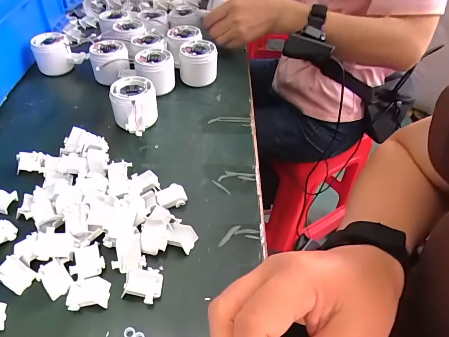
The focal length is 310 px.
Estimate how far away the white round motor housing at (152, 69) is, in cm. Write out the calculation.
Opposite edges: (157, 48), (157, 96)
Actual size ≈ 7.3 cm
Apparent size = 96 - 48 = 48 px
Depth = focal length * actual size / apparent size = 310 * 7.3 / 48 = 47.1 cm
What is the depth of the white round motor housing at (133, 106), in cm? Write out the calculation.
Opposite edges: (137, 76), (137, 136)
Actual size ≈ 7.8 cm
Apparent size = 136 - 76 = 60 px
Depth = focal length * actual size / apparent size = 310 * 7.8 / 60 = 40.3 cm
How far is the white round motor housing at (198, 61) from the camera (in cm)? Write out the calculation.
Opposite edges: (198, 40), (198, 87)
Actual size ≈ 7.4 cm
Apparent size = 87 - 40 = 47 px
Depth = focal length * actual size / apparent size = 310 * 7.4 / 47 = 48.8 cm
